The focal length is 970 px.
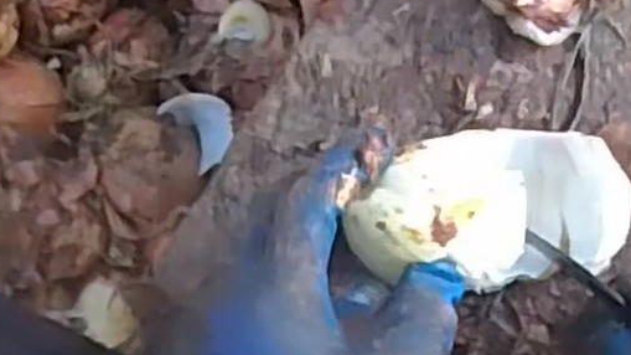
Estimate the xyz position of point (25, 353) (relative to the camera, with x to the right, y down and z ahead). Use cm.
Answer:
(-11.6, 7.0, 40.6)

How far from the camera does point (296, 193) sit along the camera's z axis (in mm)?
377

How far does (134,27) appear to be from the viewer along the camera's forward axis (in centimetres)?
73.2

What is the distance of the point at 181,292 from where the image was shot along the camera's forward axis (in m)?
0.480

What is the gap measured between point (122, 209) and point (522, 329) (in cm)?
37.7

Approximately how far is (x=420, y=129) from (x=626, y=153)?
98 mm

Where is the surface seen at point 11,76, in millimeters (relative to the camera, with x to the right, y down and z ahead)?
(-221, -75, 724)

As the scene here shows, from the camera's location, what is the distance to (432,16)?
47.4 cm

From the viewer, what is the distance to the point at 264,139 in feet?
1.565

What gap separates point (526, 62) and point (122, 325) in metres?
0.399

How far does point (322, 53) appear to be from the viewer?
1.577ft

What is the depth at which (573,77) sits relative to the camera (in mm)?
459

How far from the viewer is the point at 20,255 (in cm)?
72.0

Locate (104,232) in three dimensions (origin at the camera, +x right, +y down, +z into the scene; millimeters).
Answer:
(-155, 40, 737)

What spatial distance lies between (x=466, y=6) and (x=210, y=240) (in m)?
0.169

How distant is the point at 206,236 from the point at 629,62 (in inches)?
8.71

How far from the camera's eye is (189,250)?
47.9 centimetres
